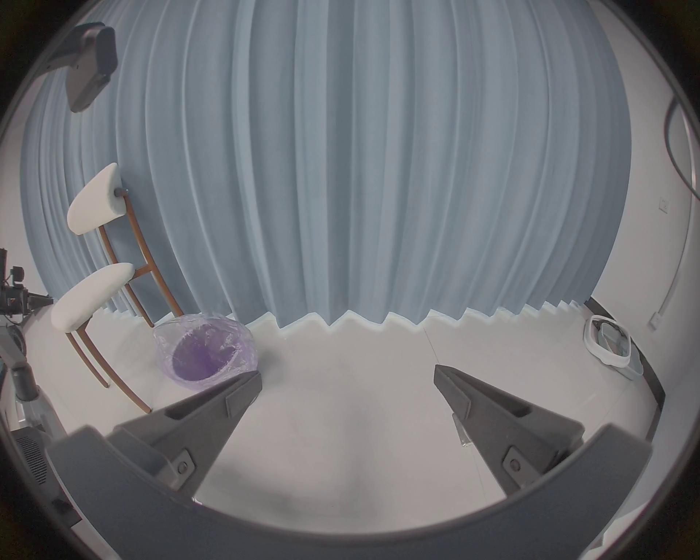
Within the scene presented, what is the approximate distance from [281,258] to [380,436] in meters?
0.650

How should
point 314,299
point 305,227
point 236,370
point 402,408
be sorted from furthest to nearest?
point 314,299, point 305,227, point 402,408, point 236,370

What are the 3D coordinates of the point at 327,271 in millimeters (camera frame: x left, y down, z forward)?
(71, -31, 656)

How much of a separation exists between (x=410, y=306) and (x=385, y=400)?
37.7cm

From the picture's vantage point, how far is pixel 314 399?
54.5 centimetres

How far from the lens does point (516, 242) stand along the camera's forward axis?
0.587 meters

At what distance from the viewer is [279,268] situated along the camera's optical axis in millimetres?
660

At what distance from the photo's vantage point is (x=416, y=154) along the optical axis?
481 mm

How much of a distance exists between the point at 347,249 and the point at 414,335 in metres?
0.445

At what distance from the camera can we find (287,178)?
0.527 meters

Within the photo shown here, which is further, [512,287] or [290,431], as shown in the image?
[512,287]

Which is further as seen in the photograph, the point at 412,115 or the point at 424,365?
the point at 424,365

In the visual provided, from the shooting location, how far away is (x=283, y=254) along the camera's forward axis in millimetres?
648

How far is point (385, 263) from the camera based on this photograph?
0.650 m

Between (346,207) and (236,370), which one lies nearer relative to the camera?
(236,370)

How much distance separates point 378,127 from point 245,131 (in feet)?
1.178

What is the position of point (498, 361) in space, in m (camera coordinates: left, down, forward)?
(-0.593, 0.319, 0.584)

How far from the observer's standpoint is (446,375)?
3.21 inches

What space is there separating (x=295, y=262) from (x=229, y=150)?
456 millimetres

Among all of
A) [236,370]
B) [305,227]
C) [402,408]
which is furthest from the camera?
[305,227]

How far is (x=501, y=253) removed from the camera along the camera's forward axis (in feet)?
2.046

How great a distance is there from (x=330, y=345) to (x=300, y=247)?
0.403 m

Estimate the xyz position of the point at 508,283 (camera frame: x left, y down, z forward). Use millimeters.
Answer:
(-709, 14, 682)
